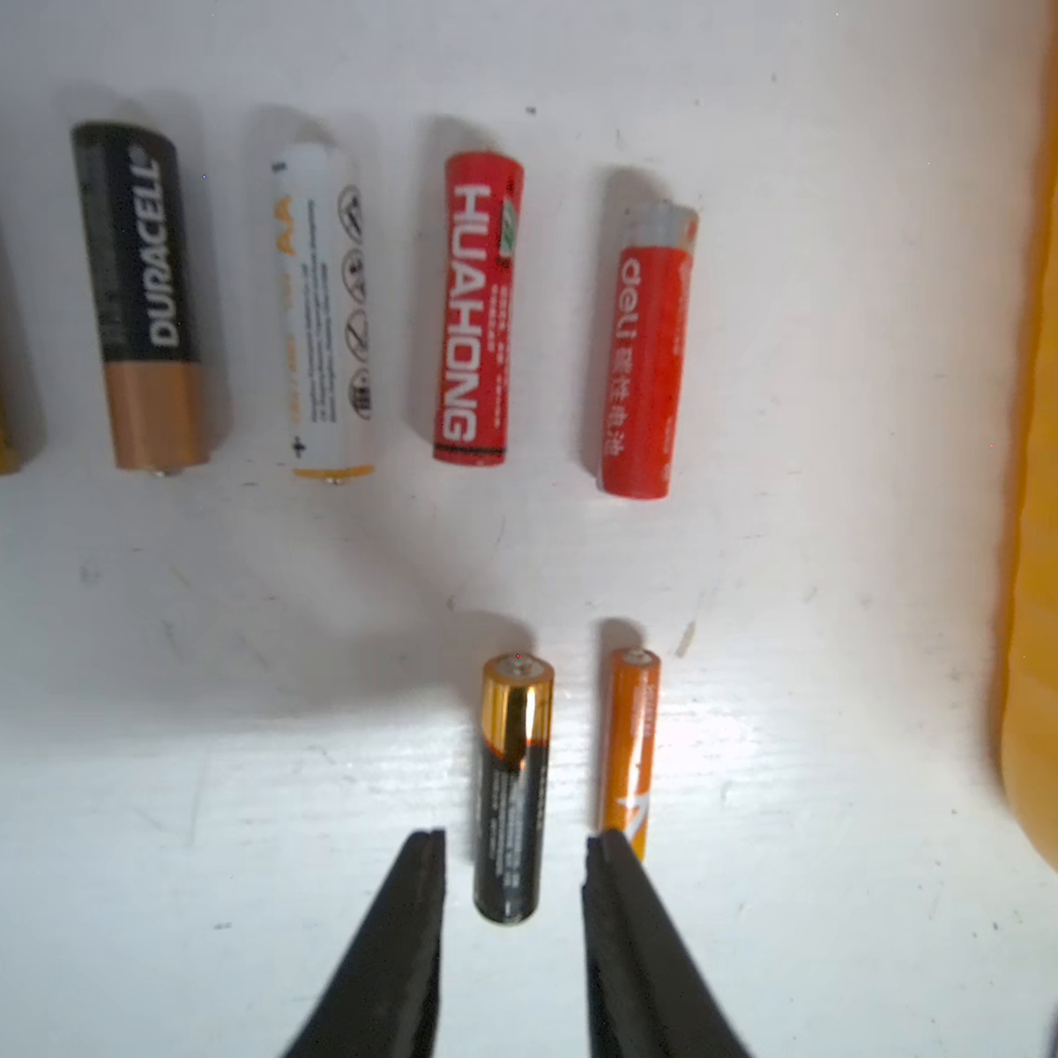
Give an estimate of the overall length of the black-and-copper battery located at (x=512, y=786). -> 50 mm.
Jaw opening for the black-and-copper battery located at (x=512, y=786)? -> 13 mm.
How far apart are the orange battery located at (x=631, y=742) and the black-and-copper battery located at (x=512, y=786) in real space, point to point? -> 25 mm.
